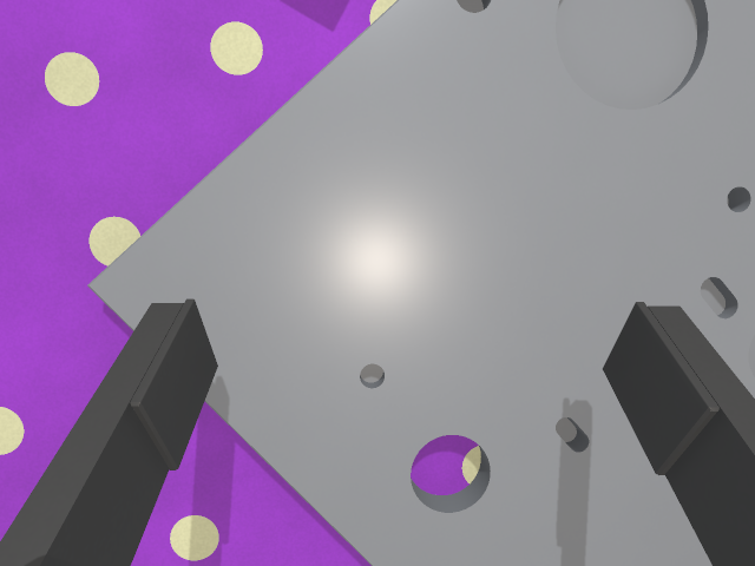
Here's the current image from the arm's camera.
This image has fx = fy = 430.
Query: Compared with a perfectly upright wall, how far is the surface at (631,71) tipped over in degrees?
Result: 90
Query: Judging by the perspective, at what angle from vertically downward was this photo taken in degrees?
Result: 6
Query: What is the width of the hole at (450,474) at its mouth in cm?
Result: 2
